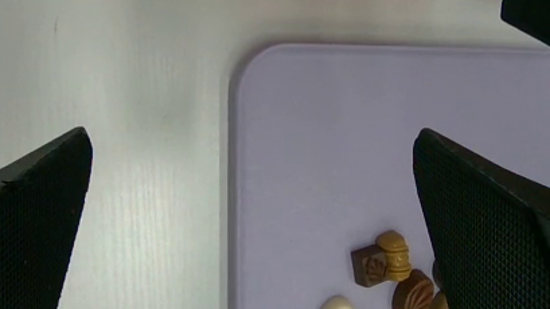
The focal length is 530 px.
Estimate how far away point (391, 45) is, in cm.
38.1
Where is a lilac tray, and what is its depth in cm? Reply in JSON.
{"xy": [330, 117], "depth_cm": 36.2}
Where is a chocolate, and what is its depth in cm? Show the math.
Position in the image: (413, 293)
Opposite edges: (396, 287), (429, 304)
Apparent size = sqrt((429 - 396)**2 + (304 - 287)**2) = 37 px
Real size ~ 2.6 cm
Distance = focal length * real size / apparent size = 530 * 2.6 / 37 = 37.2 cm
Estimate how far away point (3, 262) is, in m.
0.098
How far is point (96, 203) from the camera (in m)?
0.313
